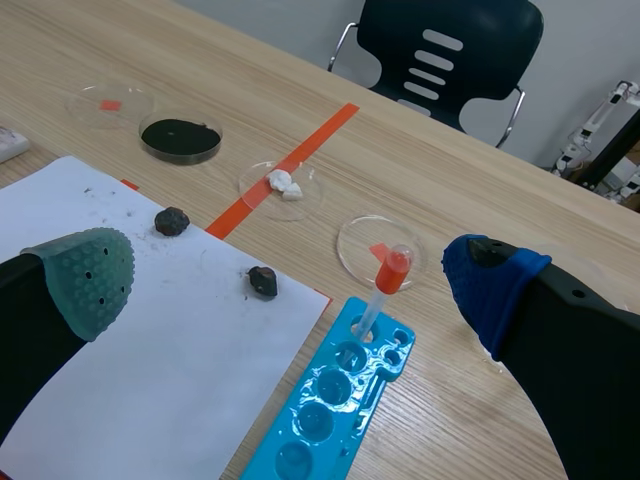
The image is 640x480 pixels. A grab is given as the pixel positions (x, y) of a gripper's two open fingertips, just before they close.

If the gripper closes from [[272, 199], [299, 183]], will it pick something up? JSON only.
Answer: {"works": true}

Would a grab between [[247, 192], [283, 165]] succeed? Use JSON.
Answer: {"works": false, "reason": "slips"}

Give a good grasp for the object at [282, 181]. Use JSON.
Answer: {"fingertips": [[270, 197], [296, 180]]}

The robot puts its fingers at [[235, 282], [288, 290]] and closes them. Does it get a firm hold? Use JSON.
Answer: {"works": true}

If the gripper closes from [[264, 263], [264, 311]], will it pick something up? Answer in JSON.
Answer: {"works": true}

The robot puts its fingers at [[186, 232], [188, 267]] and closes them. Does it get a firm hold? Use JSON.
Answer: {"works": false, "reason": "misses"}

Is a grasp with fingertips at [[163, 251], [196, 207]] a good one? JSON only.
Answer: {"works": true}

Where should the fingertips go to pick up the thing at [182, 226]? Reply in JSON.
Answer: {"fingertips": [[140, 216], [200, 236]]}

